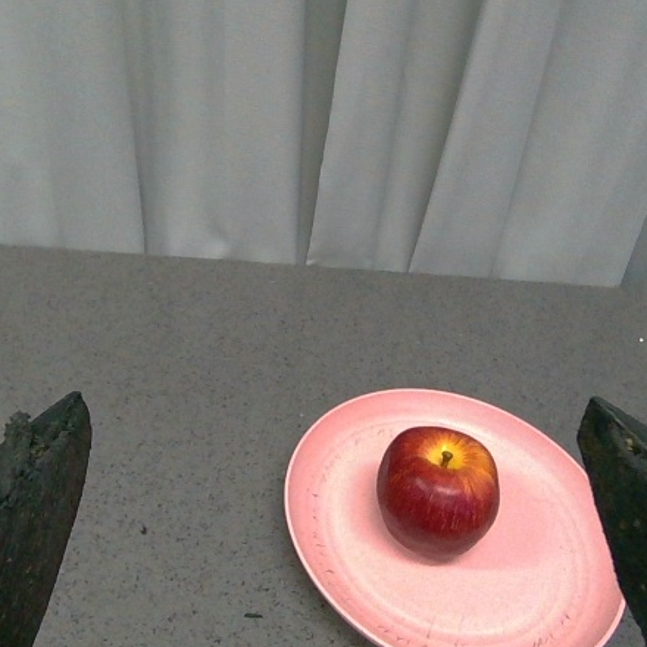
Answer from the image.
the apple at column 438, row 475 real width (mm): 75
